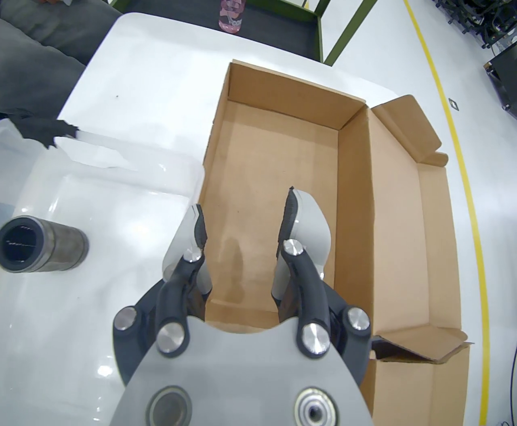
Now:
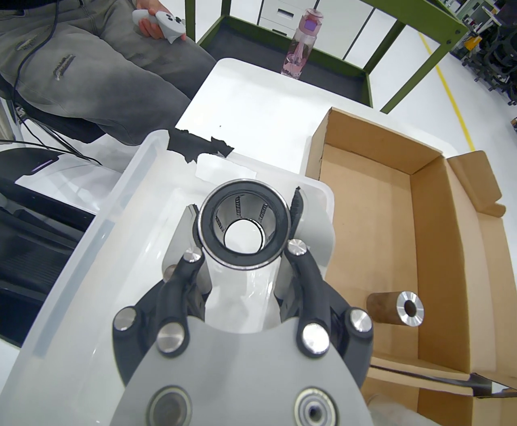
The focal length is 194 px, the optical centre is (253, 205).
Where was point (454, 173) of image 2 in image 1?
[382, 123]
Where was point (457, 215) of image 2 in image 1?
[373, 171]
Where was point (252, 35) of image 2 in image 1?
out of view
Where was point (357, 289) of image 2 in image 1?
[267, 256]
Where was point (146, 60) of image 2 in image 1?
[47, 30]
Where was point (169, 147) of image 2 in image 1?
[24, 136]
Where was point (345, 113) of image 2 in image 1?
[248, 65]
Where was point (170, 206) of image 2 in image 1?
[62, 195]
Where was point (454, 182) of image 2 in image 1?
[380, 133]
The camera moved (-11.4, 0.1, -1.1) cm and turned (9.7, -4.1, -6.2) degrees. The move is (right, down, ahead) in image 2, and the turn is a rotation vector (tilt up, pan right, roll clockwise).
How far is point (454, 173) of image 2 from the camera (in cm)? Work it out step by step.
In image 1: (382, 123)
Lens distortion: too large to triangulate
Depth by eye ≈ 31.4 cm
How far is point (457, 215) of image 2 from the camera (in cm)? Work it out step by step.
In image 1: (373, 171)
Lens distortion: too large to triangulate
Depth by eye ≈ 25.8 cm
